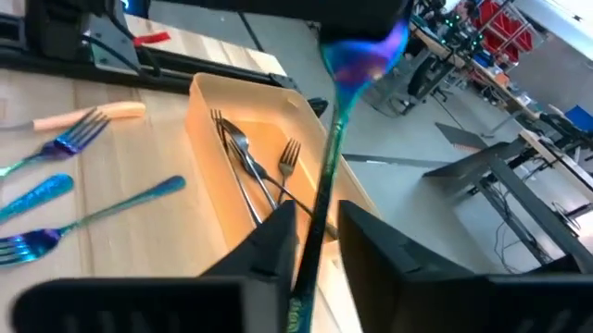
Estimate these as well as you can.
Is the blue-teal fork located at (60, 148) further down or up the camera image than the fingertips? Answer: up
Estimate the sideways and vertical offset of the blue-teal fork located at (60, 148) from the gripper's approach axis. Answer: 240 mm left, 31 mm down
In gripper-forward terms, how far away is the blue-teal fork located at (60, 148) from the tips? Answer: 182 mm
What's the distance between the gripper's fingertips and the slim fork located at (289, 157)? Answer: 361 mm
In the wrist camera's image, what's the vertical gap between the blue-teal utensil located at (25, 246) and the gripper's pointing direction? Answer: 82 mm down
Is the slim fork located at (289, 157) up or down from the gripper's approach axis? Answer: down
